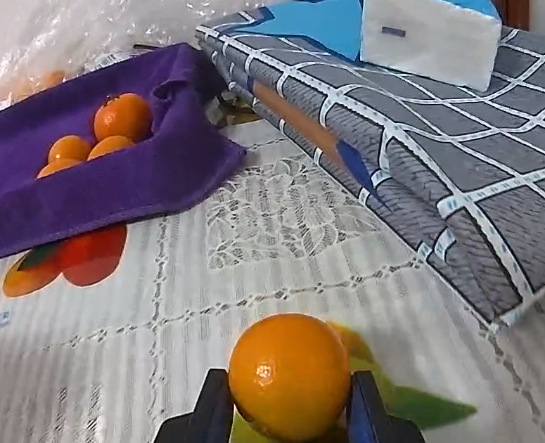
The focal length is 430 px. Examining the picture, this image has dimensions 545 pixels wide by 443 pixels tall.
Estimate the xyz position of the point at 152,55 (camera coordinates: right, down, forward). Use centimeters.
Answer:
(-11.3, -15.8, 37.6)

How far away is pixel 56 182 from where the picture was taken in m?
0.220

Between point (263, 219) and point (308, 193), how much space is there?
0.089ft

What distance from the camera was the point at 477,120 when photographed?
0.684ft

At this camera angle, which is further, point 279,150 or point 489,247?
point 279,150

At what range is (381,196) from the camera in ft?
0.568

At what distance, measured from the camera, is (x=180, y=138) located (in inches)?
9.13

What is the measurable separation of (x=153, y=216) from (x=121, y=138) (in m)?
0.055

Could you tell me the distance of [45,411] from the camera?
146 mm

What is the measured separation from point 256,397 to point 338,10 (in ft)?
1.128

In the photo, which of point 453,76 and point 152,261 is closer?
point 152,261

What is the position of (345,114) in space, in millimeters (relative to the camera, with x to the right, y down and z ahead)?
(32, -48, 186)

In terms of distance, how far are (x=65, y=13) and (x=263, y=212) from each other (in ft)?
1.403

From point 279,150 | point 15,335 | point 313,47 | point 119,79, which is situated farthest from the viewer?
point 119,79

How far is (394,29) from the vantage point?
247mm

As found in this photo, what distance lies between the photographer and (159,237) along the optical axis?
215 millimetres

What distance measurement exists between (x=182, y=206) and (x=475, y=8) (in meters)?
0.212

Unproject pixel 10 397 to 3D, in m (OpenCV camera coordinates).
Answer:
(-0.117, 0.073, 0.153)

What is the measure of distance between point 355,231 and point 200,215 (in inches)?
3.20

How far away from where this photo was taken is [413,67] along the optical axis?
260 millimetres

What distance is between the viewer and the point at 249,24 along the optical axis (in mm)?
322

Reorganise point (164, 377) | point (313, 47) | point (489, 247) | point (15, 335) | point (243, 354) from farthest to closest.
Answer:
1. point (313, 47)
2. point (15, 335)
3. point (164, 377)
4. point (489, 247)
5. point (243, 354)

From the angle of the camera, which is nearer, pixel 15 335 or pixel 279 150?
pixel 15 335
